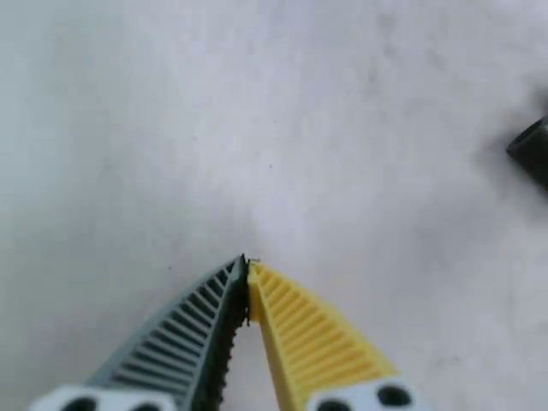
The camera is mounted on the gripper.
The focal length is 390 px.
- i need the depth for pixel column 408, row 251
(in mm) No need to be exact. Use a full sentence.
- The camera sees pixel column 408, row 251 at a depth of 149 millimeters.
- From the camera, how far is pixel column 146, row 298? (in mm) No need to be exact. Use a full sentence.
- The distance from the camera to pixel column 146, row 298 comes out to 154 millimeters.
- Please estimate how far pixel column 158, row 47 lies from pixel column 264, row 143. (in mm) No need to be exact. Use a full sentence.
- The estimated distance from pixel column 264, row 143 to pixel column 158, row 47 is 65 millimeters.
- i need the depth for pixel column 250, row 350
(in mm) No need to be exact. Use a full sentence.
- Measured from the camera, pixel column 250, row 350 is 146 millimeters away.
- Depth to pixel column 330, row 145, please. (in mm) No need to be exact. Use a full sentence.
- Pixel column 330, row 145 lies at roughly 158 millimeters from the camera.
